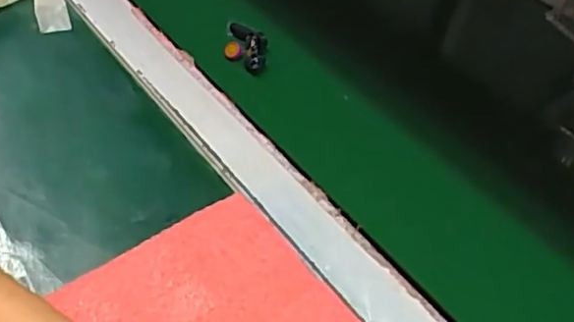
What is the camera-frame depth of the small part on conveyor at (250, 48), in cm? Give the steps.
Opposite edges: (235, 22), (258, 74)
Physical span across the view ≈ 4.1 cm
Span in pixels = √((258 − 235)² + (74 − 22)²) = 57 px
Focal length ≈ 610 px
Depth = focal length × physical span / span in pixels = 610 × 4.1 / 57 = 43.9 cm
